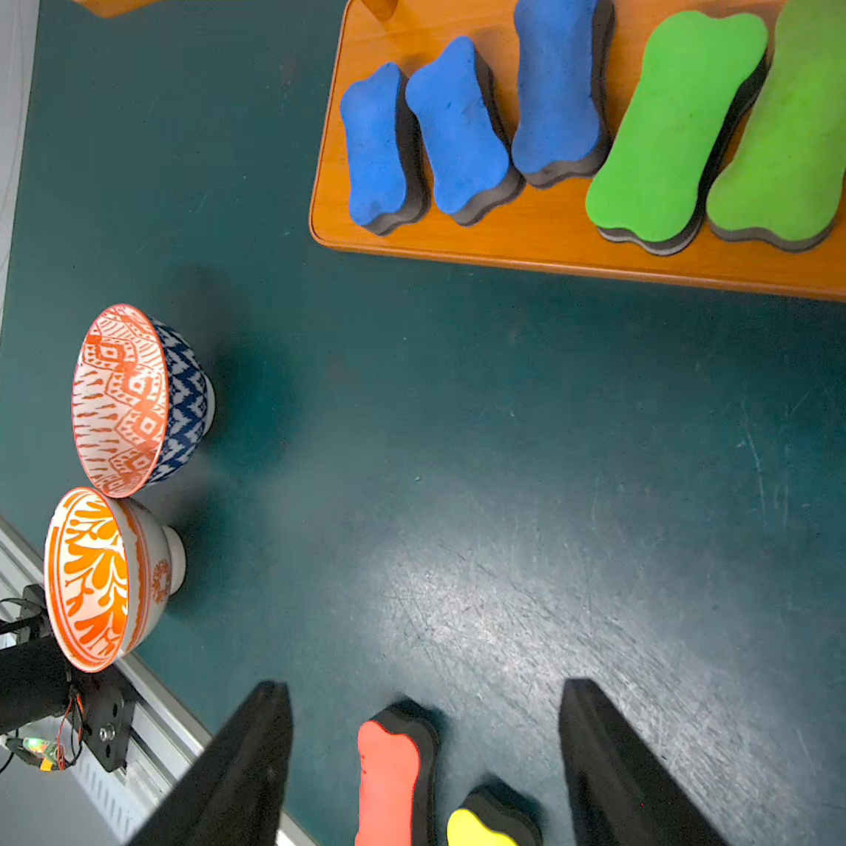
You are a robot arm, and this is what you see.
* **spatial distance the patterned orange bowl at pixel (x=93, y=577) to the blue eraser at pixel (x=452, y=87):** 38 cm
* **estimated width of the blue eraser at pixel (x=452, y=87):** 4 cm
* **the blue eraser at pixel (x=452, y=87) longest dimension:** 7 cm
